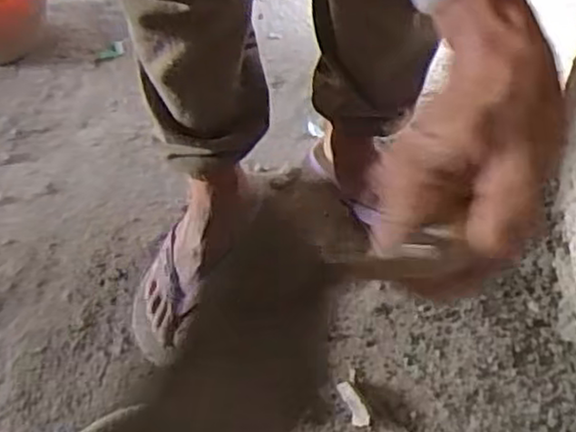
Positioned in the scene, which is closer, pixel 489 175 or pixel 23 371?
pixel 489 175

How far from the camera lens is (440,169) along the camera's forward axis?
0.311 m

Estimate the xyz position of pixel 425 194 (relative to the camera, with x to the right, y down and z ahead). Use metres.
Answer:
(0.061, -0.010, 0.313)

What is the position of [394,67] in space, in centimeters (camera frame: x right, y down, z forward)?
(11.3, -15.8, 72.9)

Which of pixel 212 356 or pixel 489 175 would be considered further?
pixel 212 356

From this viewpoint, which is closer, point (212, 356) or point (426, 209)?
point (426, 209)

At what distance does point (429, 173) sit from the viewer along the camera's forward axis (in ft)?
1.025

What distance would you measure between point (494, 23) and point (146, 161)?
0.750 meters

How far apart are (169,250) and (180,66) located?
25.6cm

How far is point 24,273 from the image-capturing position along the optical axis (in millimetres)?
935

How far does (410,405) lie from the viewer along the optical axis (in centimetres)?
80.3

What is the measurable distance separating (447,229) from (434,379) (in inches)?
21.24

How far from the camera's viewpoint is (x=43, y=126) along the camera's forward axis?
1.064 meters

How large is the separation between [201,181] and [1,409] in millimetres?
323

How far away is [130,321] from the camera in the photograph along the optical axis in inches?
33.78

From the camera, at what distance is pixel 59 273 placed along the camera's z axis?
92.2 cm

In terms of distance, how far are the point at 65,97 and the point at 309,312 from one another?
89.4 cm

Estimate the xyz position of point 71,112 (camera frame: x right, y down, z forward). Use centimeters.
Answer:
(-32.9, -16.2, 108.5)

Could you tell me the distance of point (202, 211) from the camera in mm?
849

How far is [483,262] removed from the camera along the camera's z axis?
0.309m

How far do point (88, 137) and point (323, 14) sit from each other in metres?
0.454
